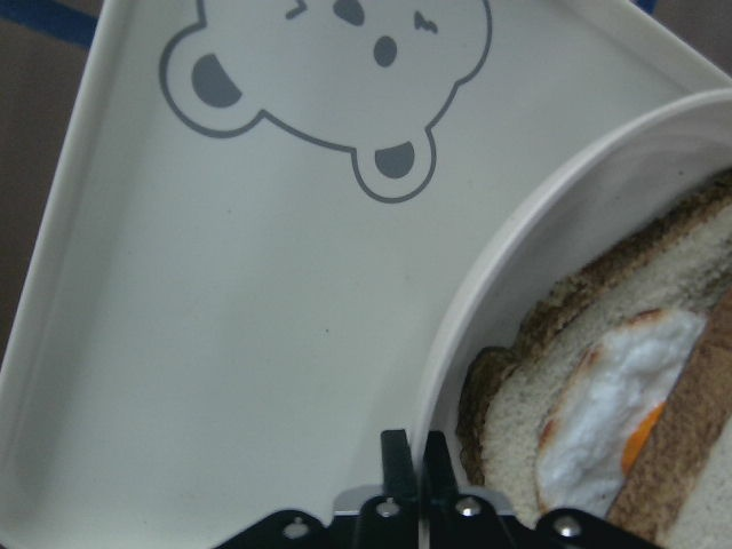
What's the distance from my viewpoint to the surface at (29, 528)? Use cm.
17.9 cm
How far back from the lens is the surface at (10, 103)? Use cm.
15.8 cm
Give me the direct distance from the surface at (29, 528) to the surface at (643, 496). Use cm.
20.0 cm
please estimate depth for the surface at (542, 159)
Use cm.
23.3 cm
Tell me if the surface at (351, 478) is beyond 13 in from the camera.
no
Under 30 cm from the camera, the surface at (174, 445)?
yes
